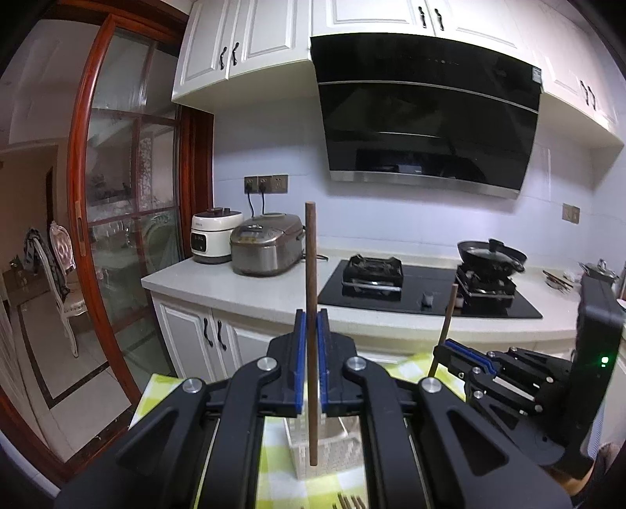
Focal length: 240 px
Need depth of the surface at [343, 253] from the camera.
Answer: I'd say 117.6 centimetres.
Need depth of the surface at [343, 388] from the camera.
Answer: I'd say 7.1 centimetres.
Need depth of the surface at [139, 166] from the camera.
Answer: I'd say 92.1 centimetres.
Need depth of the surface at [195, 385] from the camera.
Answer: I'd say 6.5 centimetres.
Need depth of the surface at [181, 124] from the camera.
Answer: I'd say 109.8 centimetres.
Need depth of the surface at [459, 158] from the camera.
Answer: I'd say 78.8 centimetres.
